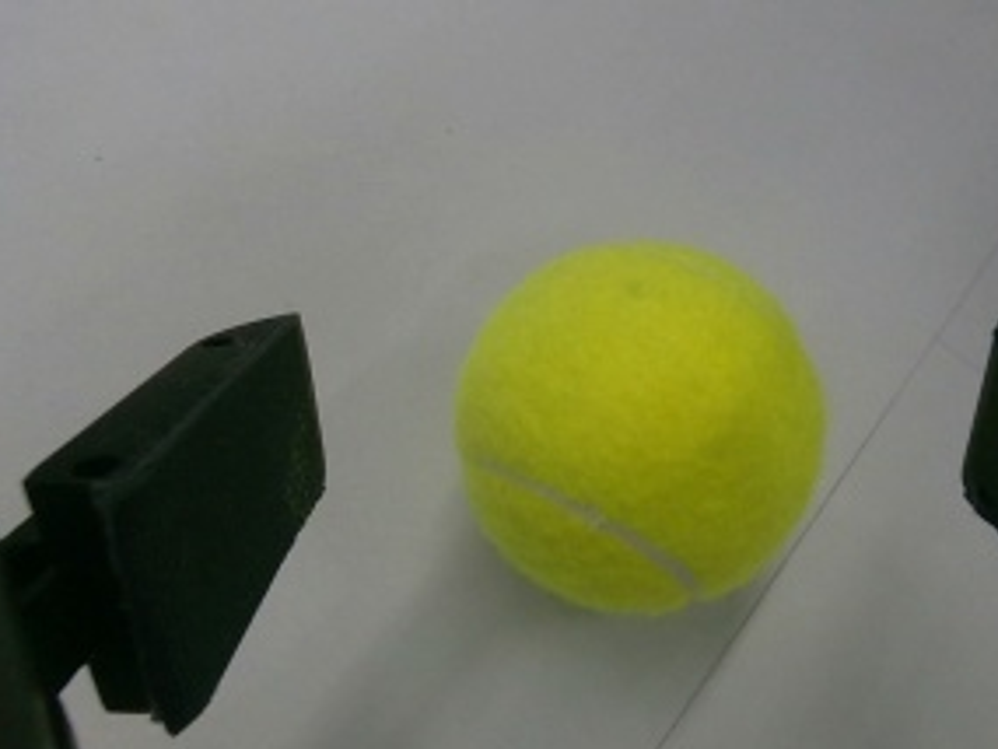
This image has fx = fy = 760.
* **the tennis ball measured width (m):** 0.061
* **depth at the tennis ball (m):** 0.111
